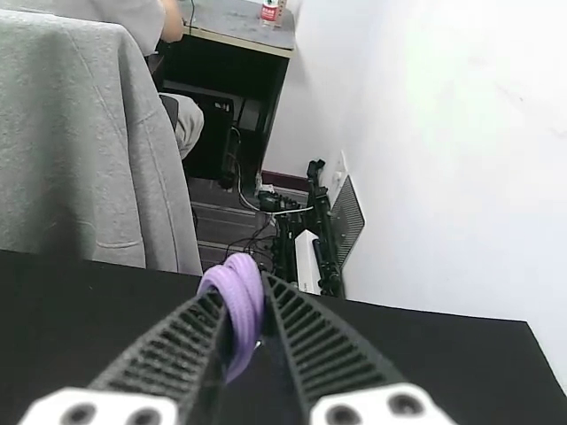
* **the purple strap @ (233, 309) or point (486, 274) farther away:** point (486, 274)
* **greater camera distance (point (532, 118), point (237, 58)):** point (237, 58)
* **point-to-point distance point (532, 118)–the purple strap @ (233, 309):** 71 cm
* **point (482, 336) depth estimate:** 54 cm
* **point (385, 397) to point (486, 274) dist:** 72 cm
* **sensor-to-point (255, 74) distance:** 174 cm
* **camera proximity point (385, 397) vs point (30, 345):** point (385, 397)
